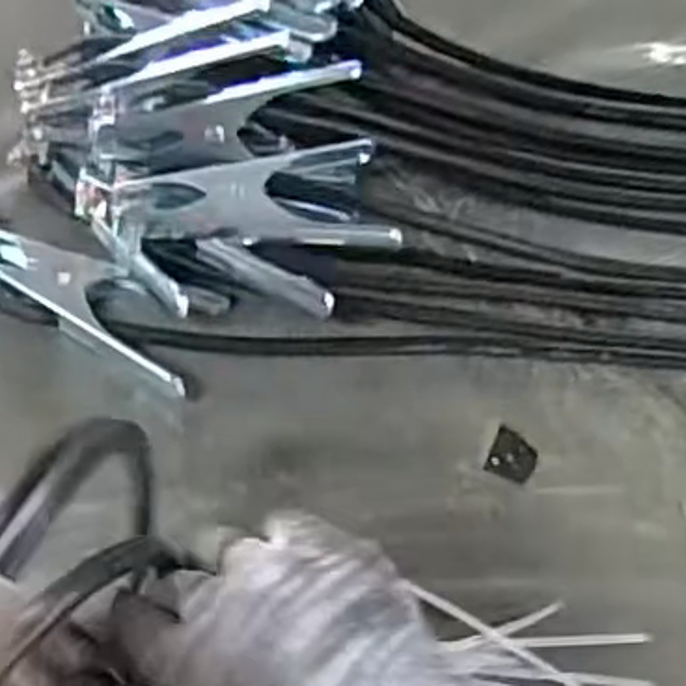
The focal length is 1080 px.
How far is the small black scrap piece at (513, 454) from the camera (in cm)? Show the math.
Edge pixels: (489, 446), (536, 467)
True size ≈ 2.6 cm
Apparent size = sqrt((536 - 489)^2 + (467 - 446)^2) = 51 px
Depth = focal length * true size / apparent size = 1080 * 2.6 / 51 = 55.1 cm
